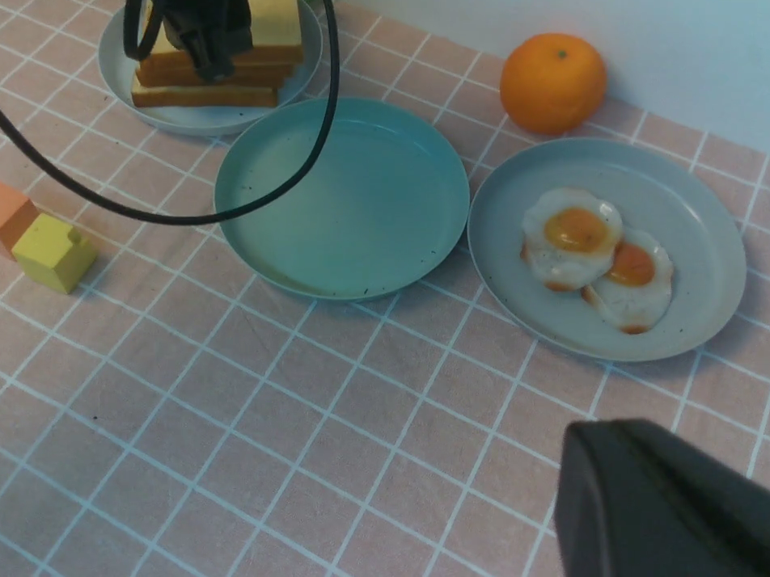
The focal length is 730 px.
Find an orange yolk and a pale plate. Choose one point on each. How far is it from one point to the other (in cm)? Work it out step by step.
Orange yolk: at (575, 228), depth ≈ 51.8 cm
Pale plate: at (669, 206), depth ≈ 54.0 cm
Gap in the image plane ≈ 7.8 cm
Depth gap = 54.0 − 51.8 = 2.2 cm
Total distance = √(gap in the image plane² + depth gap²) = √(7.8² + 2.2²) = 8.1 cm
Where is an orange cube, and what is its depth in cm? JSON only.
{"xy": [0, 214], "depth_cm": 50.7}
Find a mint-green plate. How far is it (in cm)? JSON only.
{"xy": [363, 228], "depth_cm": 53.9}
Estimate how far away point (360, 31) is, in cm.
65.3
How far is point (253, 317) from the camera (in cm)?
50.3
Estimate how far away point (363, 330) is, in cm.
49.7
